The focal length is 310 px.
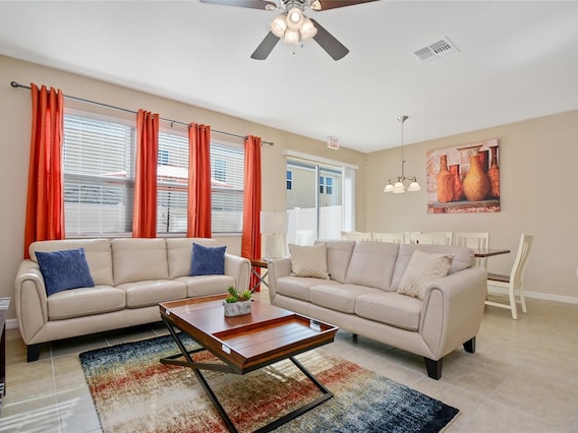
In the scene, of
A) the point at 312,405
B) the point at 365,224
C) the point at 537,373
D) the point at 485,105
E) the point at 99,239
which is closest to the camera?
the point at 312,405

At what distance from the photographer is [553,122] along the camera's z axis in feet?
14.7

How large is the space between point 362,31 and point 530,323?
11.6 ft

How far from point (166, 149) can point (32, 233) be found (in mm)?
1766

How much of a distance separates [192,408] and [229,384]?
0.98 feet

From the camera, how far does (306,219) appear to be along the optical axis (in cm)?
612

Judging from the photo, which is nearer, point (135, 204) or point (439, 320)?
point (439, 320)

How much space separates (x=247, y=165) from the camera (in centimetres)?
494

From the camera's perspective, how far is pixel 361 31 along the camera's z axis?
266cm

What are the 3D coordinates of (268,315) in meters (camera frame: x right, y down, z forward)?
(-0.15, 0.71, 2.23)

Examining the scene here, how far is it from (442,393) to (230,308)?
1505mm

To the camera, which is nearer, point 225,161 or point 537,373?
point 537,373

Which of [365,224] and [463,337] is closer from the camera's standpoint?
[463,337]

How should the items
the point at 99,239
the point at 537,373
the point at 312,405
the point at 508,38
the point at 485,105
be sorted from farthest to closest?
the point at 485,105 → the point at 99,239 → the point at 508,38 → the point at 537,373 → the point at 312,405

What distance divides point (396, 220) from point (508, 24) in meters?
4.31

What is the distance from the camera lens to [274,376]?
2.20 metres

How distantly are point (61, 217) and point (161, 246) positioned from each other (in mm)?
1038

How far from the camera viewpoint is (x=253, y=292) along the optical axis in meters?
4.76

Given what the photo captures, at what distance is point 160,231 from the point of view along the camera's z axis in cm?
425

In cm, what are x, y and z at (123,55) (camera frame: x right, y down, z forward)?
(-164, -161, 317)

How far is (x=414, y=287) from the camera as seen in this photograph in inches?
103

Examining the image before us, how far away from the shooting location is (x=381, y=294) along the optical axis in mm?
2742

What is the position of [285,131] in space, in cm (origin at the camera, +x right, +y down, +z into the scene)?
(-6, -151, 558)
